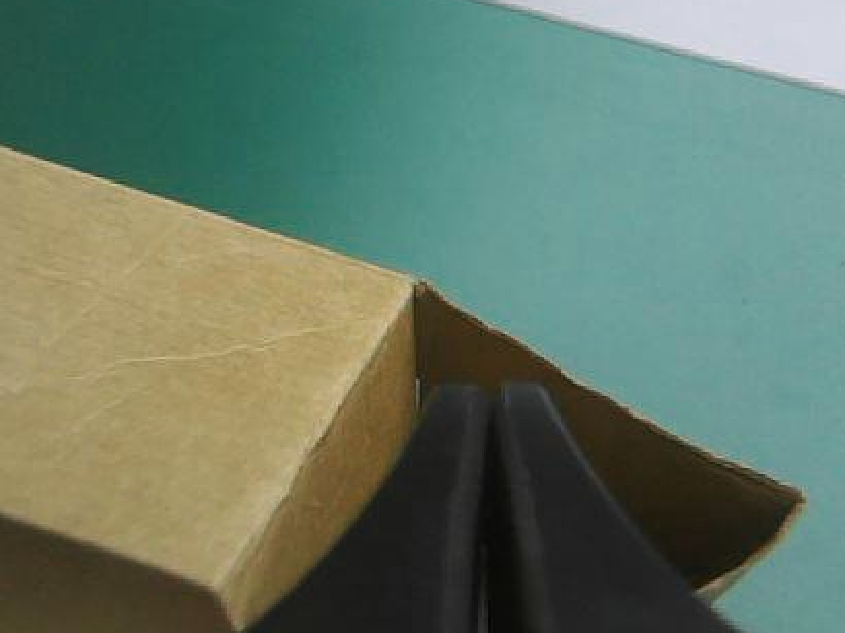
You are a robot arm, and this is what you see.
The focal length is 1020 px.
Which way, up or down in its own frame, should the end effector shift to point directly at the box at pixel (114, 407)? Down.
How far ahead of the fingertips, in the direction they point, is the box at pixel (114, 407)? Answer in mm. Around 70mm.
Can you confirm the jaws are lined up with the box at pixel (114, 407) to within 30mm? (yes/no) No.
